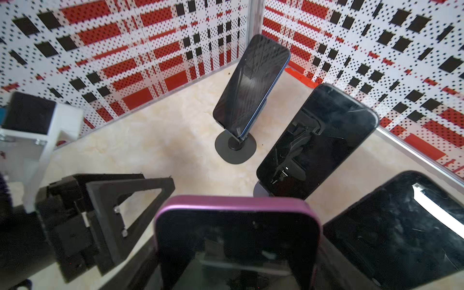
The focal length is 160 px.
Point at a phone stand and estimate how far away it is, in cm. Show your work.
Location: (234, 151)
Opposite edges: (214, 144), (255, 150)
Apparent size = sqrt((255 - 214)^2 + (150 - 144)^2) = 41 px
True size: about 8.6 cm
Distance from the camera = focal length * true size / apparent size = 160 * 8.6 / 41 = 33.6 cm
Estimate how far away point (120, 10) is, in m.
0.31
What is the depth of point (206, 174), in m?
0.31
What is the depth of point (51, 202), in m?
0.12
